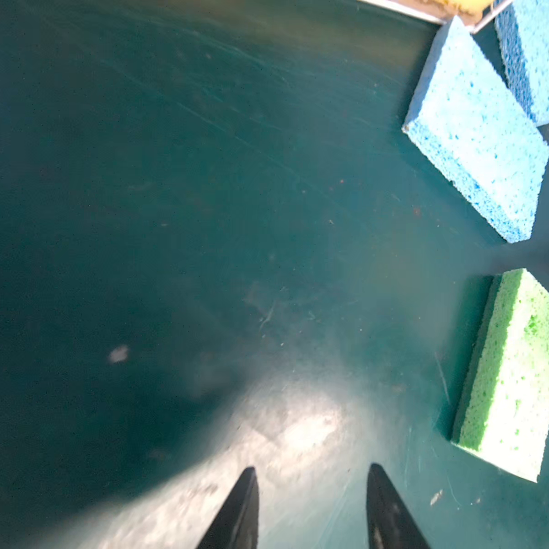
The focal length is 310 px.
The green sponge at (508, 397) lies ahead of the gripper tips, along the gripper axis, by 7.9 cm.
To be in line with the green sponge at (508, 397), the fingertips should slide 12.0 cm right.
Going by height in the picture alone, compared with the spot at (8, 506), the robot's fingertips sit higher.
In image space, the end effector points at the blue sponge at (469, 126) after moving up.
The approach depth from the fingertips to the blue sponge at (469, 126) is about 14.4 cm.
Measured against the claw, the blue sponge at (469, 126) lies right.
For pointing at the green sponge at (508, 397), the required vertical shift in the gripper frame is down.
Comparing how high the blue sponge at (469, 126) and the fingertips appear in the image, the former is higher.
